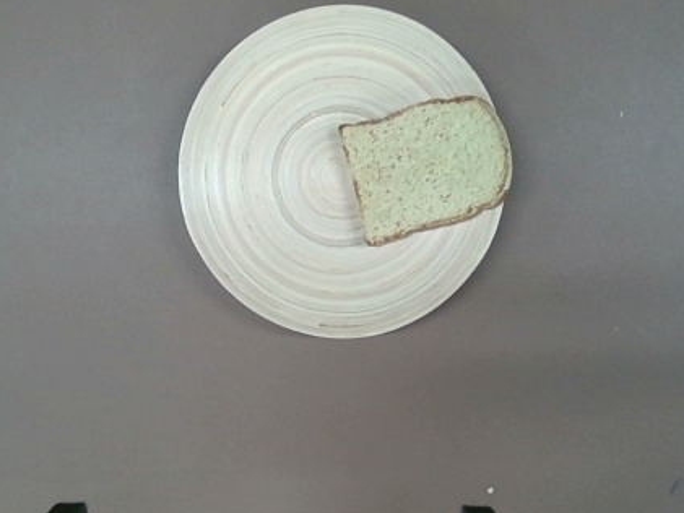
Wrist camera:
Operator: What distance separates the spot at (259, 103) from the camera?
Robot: 60.5 cm
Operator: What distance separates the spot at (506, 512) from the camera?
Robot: 64.8 cm
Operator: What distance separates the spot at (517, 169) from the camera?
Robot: 62.8 cm
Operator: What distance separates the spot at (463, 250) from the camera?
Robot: 59.2 cm
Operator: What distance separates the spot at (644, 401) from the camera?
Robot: 63.8 cm
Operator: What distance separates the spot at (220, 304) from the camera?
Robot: 64.1 cm
